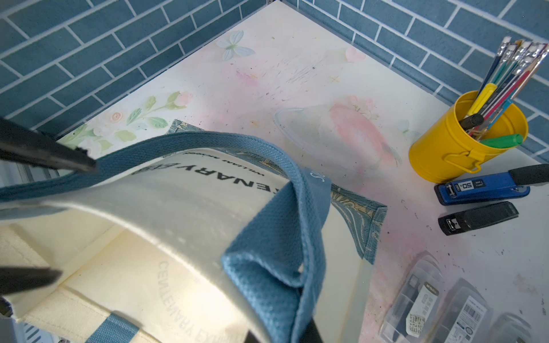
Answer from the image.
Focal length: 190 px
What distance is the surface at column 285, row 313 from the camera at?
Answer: 7 cm.
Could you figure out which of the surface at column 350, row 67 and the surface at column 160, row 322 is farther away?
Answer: The surface at column 350, row 67.
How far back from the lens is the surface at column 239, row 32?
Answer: 56 cm.
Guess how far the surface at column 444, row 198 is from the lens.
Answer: 34 cm.
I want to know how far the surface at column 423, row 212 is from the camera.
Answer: 35 cm.
